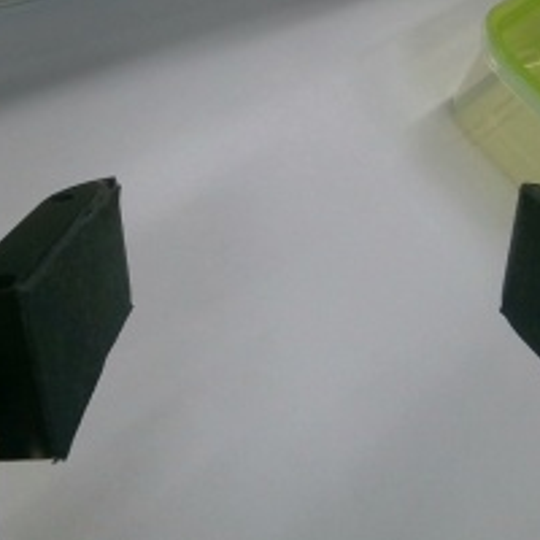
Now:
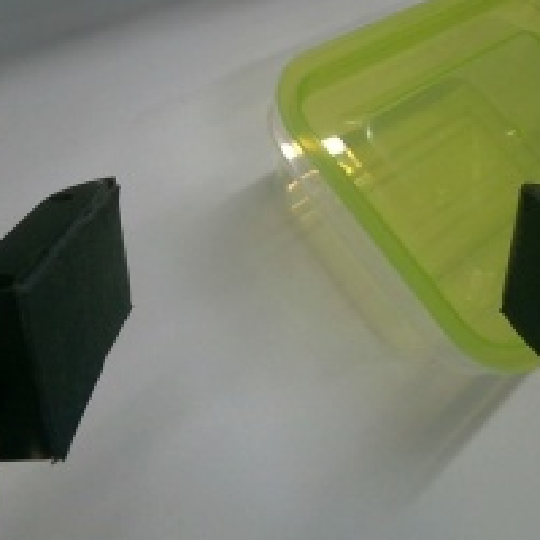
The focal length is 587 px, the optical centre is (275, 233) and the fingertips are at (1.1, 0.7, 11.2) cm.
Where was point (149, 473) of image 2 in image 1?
[157, 476]
